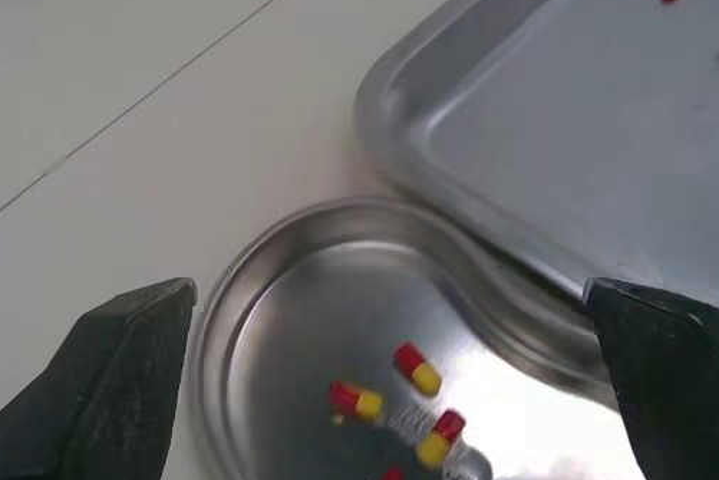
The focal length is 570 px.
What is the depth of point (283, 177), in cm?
24.5
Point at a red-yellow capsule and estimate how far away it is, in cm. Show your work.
Location: (349, 400)
Edges: (329, 393), (382, 410)
Apparent span = √((382 − 329)² + (410 − 393)²) = 56 px
Physical span ≈ 1.8 cm
Depth = focal length × physical span / apparent span = 570 × 1.8 / 56 = 18.3 cm
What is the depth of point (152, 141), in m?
0.27
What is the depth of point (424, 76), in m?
0.24
